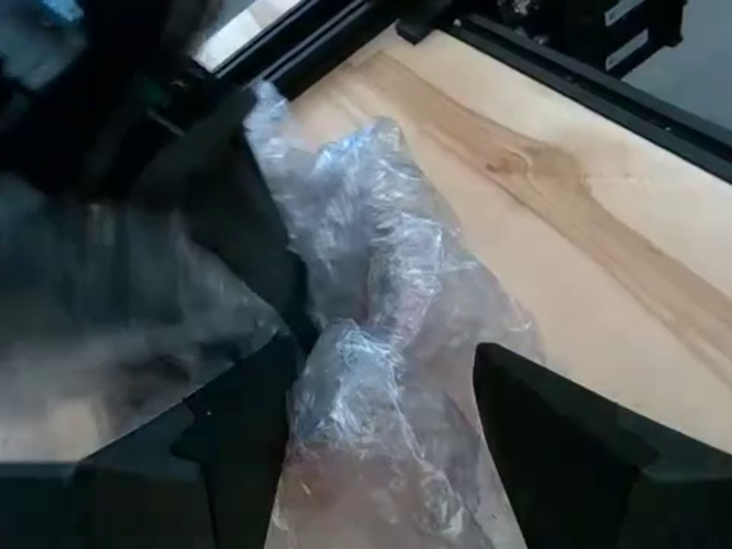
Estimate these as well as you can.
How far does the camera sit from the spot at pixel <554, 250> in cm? 21.2 cm
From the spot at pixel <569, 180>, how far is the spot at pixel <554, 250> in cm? 3.8 cm
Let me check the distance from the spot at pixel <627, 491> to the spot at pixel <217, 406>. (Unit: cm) 5.5 cm
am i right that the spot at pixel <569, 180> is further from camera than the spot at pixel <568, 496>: yes
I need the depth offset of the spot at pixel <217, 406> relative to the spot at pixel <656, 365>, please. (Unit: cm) -10.3 cm
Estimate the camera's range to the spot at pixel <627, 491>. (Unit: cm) 5.9 cm
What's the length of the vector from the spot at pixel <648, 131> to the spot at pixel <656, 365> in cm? 11.1 cm
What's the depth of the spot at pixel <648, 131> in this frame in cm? 22.6 cm
